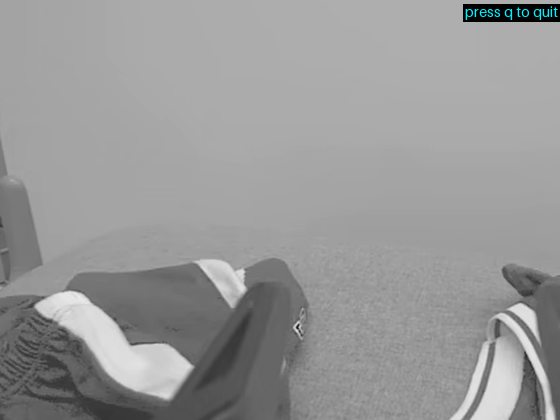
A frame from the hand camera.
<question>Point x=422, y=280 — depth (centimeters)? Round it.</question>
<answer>42 centimeters</answer>
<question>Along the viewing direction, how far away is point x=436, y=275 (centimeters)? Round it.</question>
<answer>43 centimeters</answer>
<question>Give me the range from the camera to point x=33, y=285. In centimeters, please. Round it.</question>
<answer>46 centimeters</answer>
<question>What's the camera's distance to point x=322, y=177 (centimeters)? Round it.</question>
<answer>80 centimeters</answer>
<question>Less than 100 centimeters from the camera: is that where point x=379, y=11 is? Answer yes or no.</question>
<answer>yes</answer>
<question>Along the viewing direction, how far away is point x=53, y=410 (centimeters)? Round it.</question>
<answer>29 centimeters</answer>
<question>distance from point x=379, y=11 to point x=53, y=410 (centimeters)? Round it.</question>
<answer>55 centimeters</answer>
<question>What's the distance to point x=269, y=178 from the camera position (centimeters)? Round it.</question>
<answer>83 centimeters</answer>
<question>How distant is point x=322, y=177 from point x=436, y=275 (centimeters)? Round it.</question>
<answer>39 centimeters</answer>
